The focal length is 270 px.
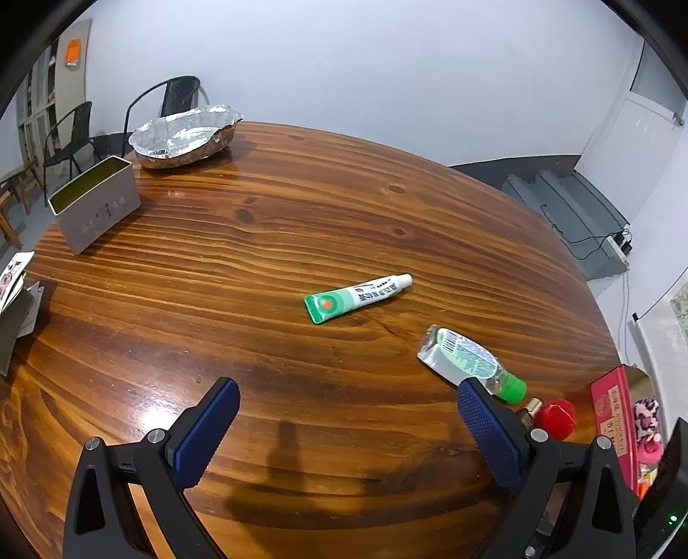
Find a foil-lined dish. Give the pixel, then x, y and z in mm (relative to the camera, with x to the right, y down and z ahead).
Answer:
(185, 138), at (-298, -302, 348)

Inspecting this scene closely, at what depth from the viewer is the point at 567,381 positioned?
226mm

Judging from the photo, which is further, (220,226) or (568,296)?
(568,296)

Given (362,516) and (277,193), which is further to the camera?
(277,193)

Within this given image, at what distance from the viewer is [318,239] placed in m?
0.26

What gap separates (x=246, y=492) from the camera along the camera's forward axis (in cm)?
11.6

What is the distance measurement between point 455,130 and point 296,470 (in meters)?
1.82

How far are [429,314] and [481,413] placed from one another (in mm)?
150

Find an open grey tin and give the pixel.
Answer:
(95, 207)

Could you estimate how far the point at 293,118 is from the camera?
1384 mm

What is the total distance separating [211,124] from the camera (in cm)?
35.5

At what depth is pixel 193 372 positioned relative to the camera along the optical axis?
151 millimetres

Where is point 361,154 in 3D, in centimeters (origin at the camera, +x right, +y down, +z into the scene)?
(2.4, -26.6, 42.2)

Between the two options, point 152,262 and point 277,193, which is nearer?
point 152,262

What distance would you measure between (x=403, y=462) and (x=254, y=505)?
0.320 feet

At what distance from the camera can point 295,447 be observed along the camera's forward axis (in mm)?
141

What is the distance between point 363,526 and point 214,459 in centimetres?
9.8

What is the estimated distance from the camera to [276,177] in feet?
1.02

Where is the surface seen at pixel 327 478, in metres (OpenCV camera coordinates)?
(-0.012, 0.105, 0.133)
